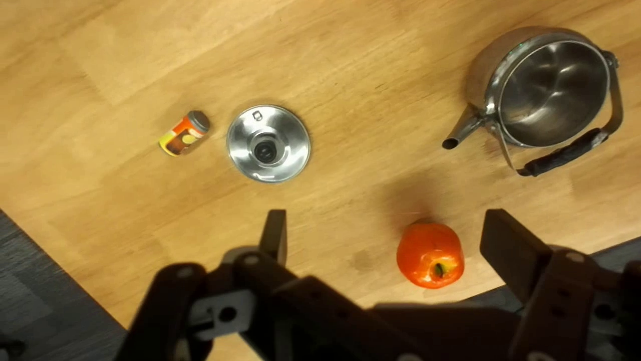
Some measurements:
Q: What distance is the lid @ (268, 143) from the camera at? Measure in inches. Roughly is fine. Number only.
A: 16
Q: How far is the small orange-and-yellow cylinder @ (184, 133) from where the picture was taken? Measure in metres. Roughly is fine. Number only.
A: 0.39
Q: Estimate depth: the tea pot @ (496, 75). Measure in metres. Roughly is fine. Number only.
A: 0.33
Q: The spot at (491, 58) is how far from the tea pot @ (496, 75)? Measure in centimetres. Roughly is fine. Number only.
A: 3
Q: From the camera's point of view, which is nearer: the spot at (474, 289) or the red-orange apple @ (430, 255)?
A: red-orange apple @ (430, 255)
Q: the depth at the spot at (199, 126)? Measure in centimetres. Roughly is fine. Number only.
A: 39
